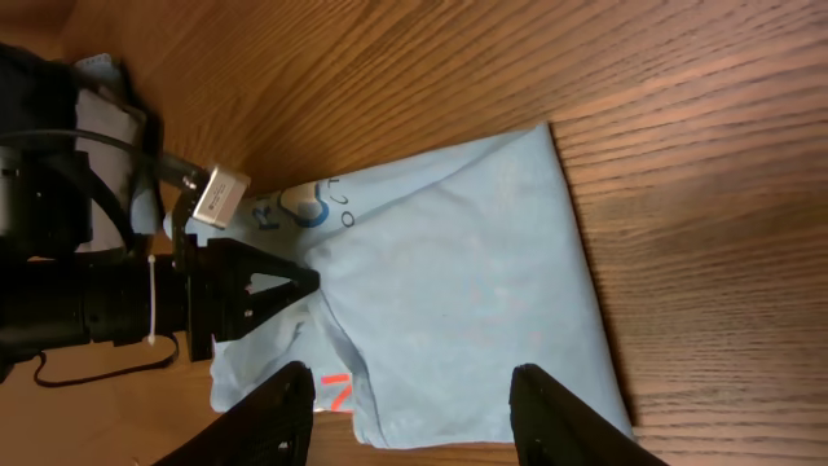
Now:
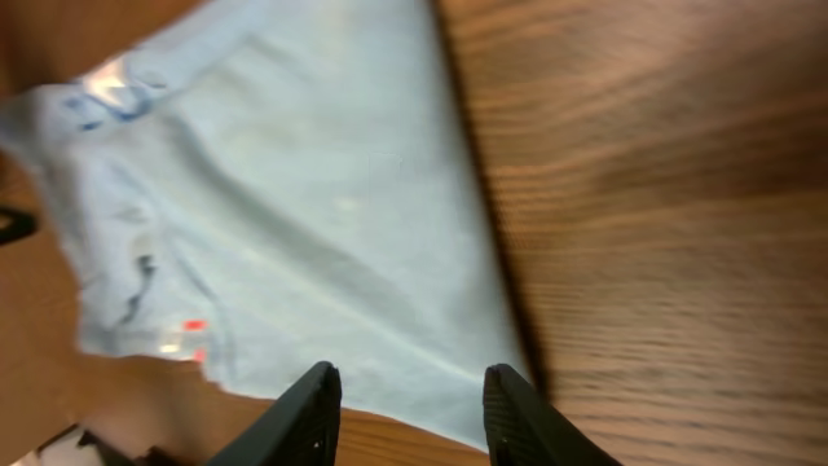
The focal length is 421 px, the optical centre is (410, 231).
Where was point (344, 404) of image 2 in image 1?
[477, 435]
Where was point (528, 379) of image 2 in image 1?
[627, 402]
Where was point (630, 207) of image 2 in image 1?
[687, 288]
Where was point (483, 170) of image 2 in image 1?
[592, 267]
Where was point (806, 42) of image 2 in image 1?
[767, 210]
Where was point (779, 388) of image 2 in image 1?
[790, 394]
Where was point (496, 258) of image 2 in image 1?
[602, 320]
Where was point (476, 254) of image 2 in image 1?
[589, 318]
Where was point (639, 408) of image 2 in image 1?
[706, 415]
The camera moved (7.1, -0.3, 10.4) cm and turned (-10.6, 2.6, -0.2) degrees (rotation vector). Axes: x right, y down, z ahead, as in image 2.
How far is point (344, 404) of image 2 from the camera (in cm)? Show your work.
Same point in image 1: (477, 435)
Lens distortion: small
Corrected for the turn = (477, 435) rotated by (10.6, -2.6, 0.2) degrees = (453, 345)
Disparity in x = 453 - 344 = 109 px
Pixels from centre = 453 - 410 = 43 px
Depth = (focal length * move right - pixels from centre * move ahead) / disparity = (421 * 7.1 - 43 * 10.4) / 109 = (2989.1 - 447.2) / 109 = 2541.9 / 109 = 23.3 cm
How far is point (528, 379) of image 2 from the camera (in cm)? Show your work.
Same point in image 1: (627, 402)
Lens distortion: small
Corrected for the turn = (627, 402) rotated by (10.6, -2.6, 0.2) degrees = (592, 315)
Disparity in x = 592 - 528 = 64 px
Pixels from centre = 592 - 410 = 182 px
Depth = (focal length * move right - pixels from centre * move ahead) / disparity = (421 * 7.1 - 182 * 10.4) / 64 = (2989.1 - 1892.8) / 64 = 1096.3 / 64 = 17.1 cm
